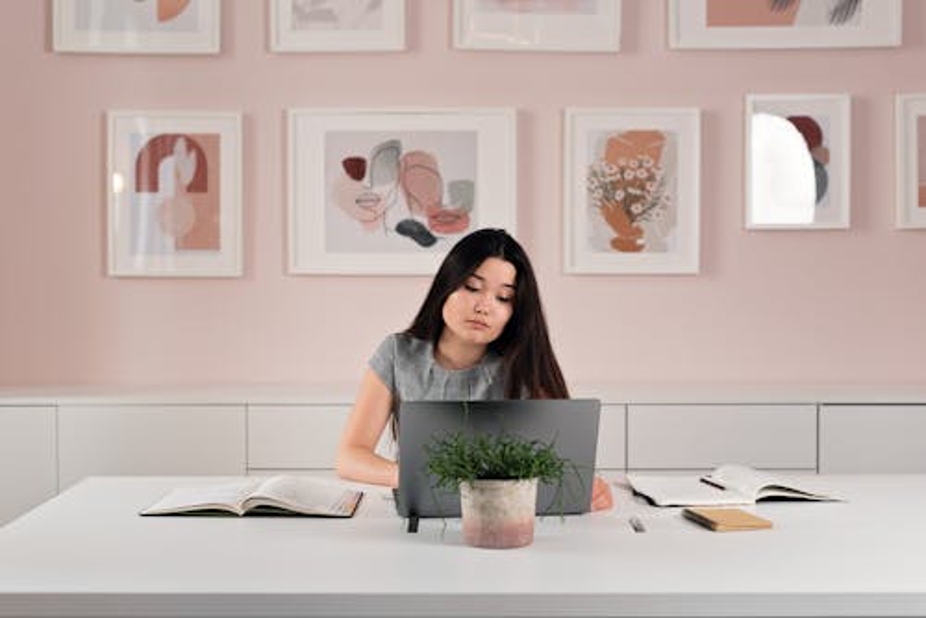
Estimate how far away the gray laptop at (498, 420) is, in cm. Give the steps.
Endpoints: (398, 463), (596, 460)
True size ≈ 37.5 cm
Apparent size = √((596 - 398)² + (463 - 460)²) = 198 px
Focal length ≈ 1170 px
Depth = focal length × true size / apparent size = 1170 × 37.5 / 198 = 221.6 cm
